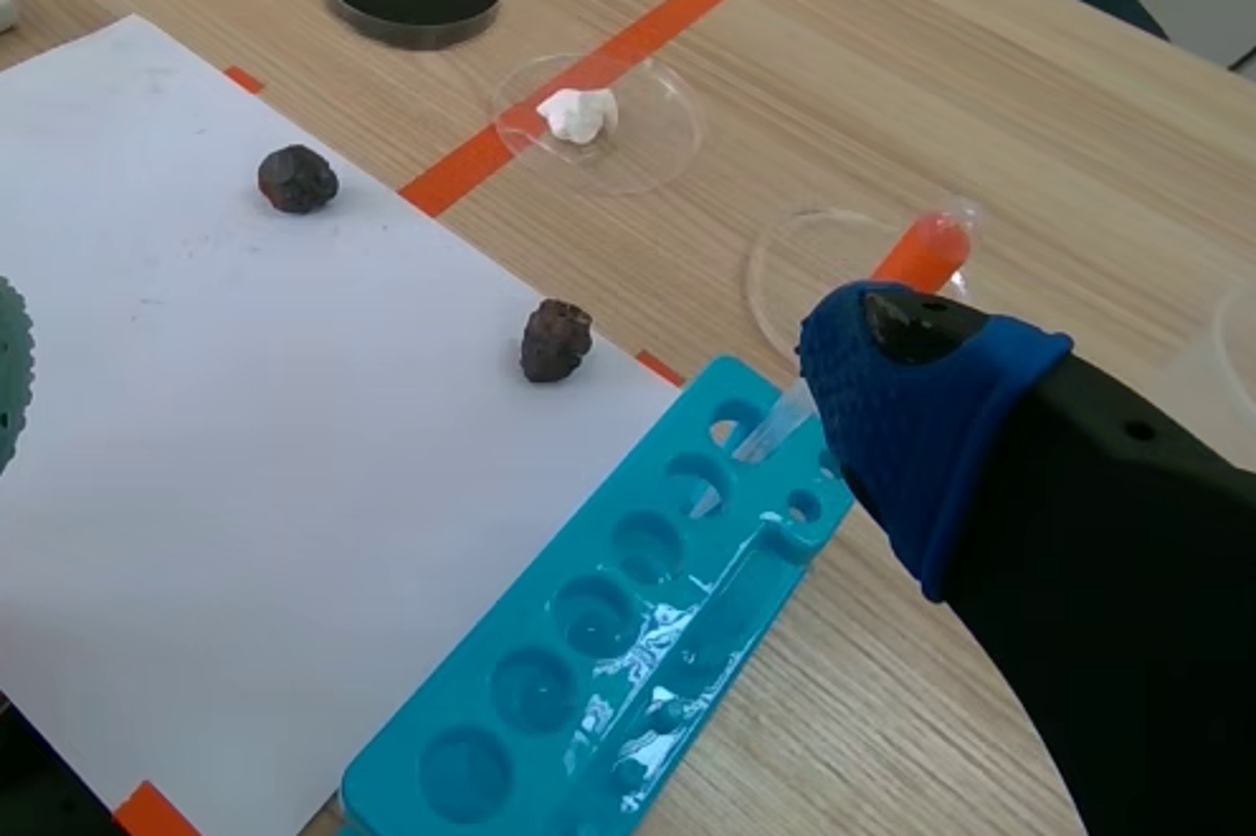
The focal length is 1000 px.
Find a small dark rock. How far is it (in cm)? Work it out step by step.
Pixel: (297, 181)
Opposite edges: (270, 154), (322, 206)
Span in pixels = √((322 − 270)² + (206 − 154)²) = 74 px
Real span ≈ 2.7 cm
Distance from the camera = focal length × real span / span in pixels = 1000 × 2.7 / 74 = 36.5 cm
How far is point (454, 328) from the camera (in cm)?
35.6
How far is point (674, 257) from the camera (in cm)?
39.3
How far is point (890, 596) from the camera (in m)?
0.31
